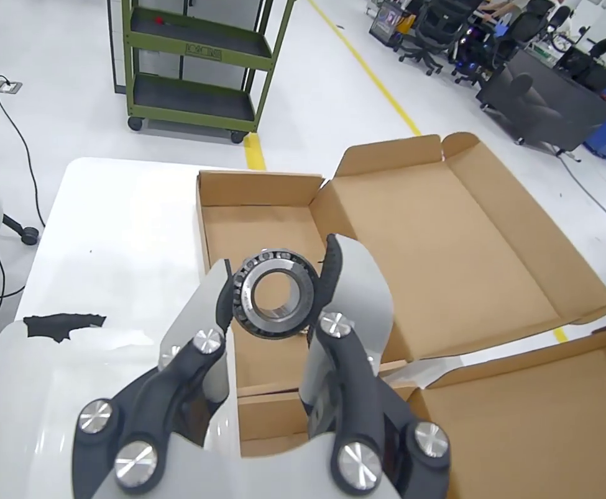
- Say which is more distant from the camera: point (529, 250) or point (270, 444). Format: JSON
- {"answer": "point (529, 250)"}
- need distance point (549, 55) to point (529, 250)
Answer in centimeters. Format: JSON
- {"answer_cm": 346.4}
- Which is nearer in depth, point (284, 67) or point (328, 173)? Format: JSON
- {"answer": "point (328, 173)"}
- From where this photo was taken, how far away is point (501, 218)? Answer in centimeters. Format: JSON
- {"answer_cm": 46.4}
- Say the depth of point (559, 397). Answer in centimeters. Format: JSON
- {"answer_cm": 28.6}
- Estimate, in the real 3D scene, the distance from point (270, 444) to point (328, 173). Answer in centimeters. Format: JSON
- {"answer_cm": 150.6}
